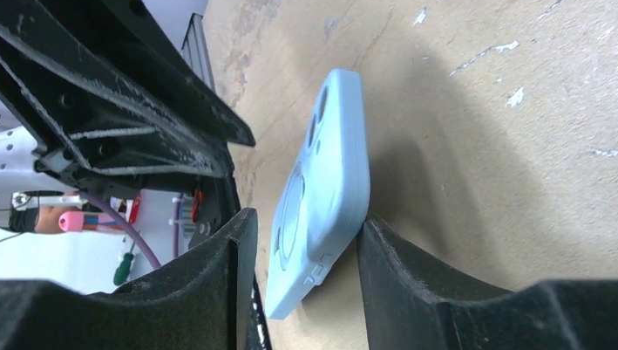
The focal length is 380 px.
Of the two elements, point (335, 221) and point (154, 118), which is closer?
point (335, 221)

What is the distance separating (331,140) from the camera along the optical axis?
0.14m

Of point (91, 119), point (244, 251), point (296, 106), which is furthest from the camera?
point (296, 106)

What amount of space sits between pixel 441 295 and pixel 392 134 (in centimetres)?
13.9

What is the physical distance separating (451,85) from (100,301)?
0.16 meters

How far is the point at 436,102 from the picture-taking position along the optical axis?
6.83 inches

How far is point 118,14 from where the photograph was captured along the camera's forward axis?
16.7 centimetres

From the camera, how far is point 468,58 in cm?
16.1

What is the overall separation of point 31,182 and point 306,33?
0.973ft

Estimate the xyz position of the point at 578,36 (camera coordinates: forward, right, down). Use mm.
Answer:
(125, 90, -47)

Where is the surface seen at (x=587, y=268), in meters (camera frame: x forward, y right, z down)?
(0.116, 0.086, 0.029)

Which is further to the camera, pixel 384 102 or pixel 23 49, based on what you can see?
pixel 384 102

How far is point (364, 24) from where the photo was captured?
22.6cm

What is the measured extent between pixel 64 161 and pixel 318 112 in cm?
13.2

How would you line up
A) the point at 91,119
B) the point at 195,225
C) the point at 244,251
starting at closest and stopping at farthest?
the point at 244,251 < the point at 91,119 < the point at 195,225

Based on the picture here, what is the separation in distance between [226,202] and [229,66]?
16.1cm

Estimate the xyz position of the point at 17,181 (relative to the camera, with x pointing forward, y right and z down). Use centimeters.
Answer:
(35.7, -27.7, 0.6)

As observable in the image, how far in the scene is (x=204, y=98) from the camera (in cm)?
17.2

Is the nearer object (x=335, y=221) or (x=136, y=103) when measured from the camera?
(x=335, y=221)

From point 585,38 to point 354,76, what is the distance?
0.08 m

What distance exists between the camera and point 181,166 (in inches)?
6.93

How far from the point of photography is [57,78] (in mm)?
169

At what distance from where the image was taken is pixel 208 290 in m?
0.08
